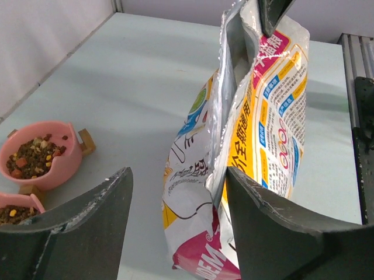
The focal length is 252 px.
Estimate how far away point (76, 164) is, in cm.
43.3
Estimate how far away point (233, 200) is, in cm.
12.7
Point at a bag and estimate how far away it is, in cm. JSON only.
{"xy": [264, 122], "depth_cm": 25.8}
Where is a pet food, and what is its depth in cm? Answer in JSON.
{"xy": [33, 158], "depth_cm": 42.9}
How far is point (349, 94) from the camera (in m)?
0.571
